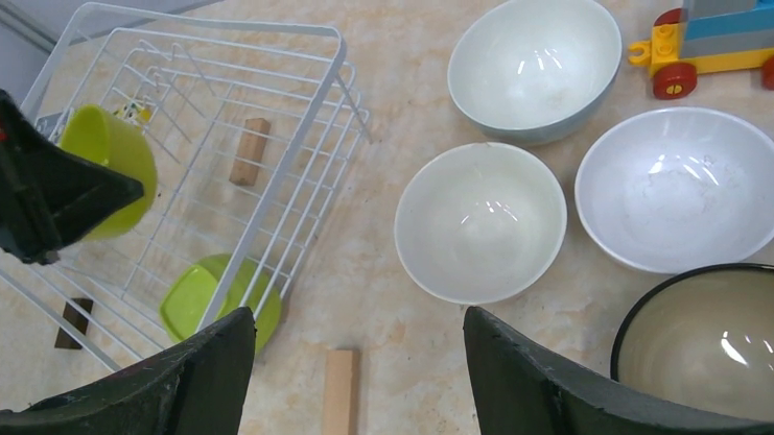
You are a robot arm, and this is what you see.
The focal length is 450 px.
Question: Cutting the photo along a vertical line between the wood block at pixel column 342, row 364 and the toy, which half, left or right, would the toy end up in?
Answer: right

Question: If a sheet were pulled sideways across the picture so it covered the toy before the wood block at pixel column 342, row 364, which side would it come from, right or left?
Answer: right

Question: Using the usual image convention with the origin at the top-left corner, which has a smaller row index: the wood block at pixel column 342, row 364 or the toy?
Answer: the toy

